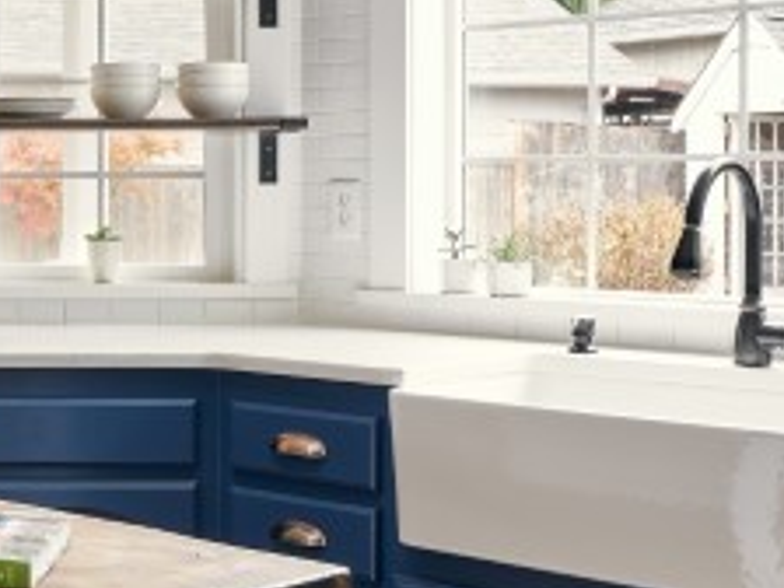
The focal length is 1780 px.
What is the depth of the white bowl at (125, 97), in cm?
409.0
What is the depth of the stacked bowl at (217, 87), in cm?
405.9
